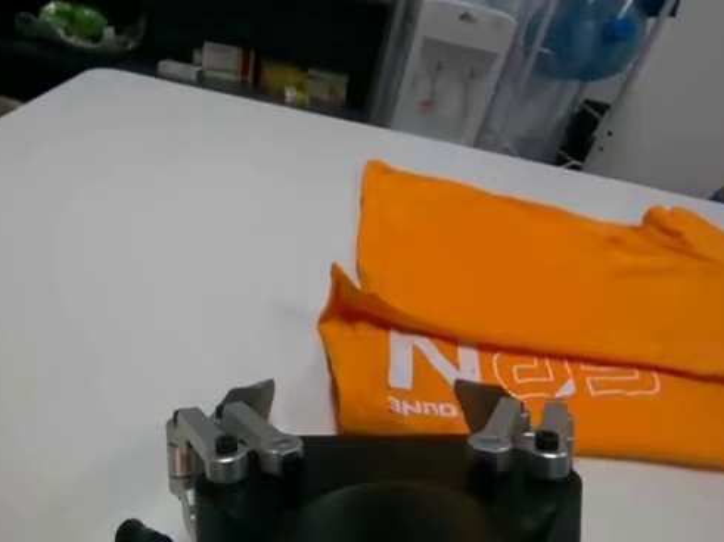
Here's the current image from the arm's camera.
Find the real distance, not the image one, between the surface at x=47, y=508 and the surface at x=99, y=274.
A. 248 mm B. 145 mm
B.
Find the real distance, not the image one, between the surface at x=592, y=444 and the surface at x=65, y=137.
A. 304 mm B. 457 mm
B.
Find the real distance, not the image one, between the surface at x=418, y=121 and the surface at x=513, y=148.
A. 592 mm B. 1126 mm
A.
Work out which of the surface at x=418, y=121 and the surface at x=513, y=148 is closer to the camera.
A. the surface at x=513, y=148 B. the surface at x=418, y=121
B.
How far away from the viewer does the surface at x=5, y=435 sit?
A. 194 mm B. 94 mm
A.
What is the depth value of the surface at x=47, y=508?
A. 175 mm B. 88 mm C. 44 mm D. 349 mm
A.
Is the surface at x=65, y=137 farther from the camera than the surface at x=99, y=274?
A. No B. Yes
B.
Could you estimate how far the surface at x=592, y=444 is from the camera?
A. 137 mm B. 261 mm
B.
